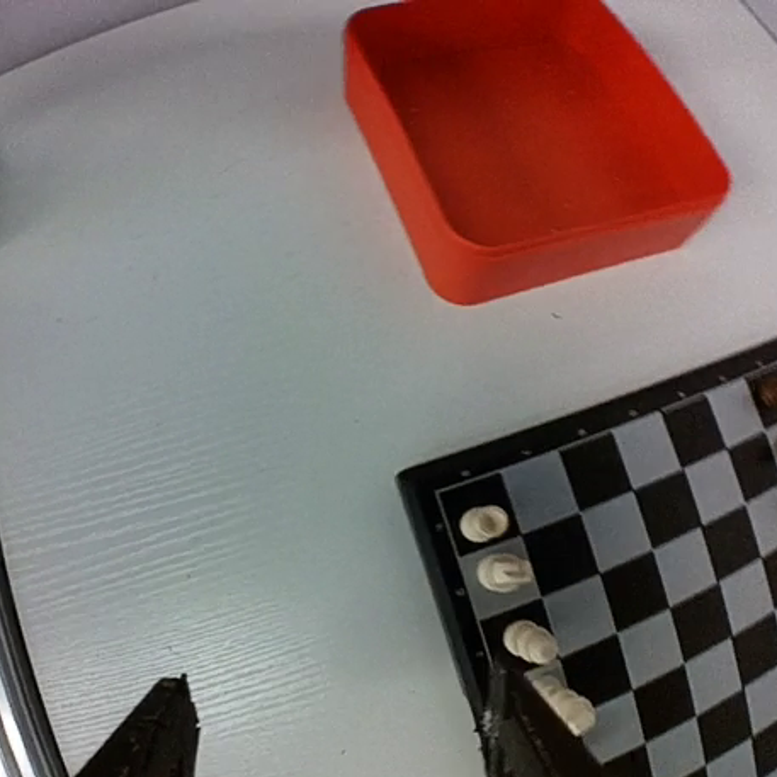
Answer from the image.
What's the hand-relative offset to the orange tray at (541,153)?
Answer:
right by 0.129 m, up by 0.085 m, forward by 0.302 m
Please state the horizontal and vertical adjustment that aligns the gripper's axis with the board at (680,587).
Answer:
right by 0.171 m, down by 0.102 m
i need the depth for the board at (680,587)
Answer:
0.248 m
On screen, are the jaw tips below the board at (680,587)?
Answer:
yes
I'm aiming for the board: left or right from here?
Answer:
right
